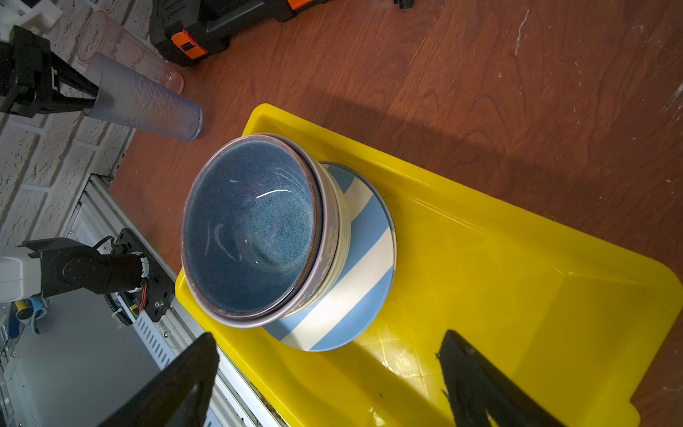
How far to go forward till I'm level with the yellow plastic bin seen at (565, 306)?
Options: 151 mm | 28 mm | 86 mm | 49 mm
86 mm
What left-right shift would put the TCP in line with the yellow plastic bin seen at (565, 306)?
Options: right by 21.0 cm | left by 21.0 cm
right by 21.0 cm
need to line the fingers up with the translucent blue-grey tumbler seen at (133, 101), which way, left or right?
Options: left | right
left
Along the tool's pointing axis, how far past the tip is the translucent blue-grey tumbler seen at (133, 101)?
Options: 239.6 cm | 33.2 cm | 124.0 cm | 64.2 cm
33.2 cm
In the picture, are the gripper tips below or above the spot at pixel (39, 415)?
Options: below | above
above
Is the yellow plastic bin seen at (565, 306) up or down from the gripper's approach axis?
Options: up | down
down
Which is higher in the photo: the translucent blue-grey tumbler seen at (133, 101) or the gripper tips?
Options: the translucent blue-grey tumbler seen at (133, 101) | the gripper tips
the translucent blue-grey tumbler seen at (133, 101)
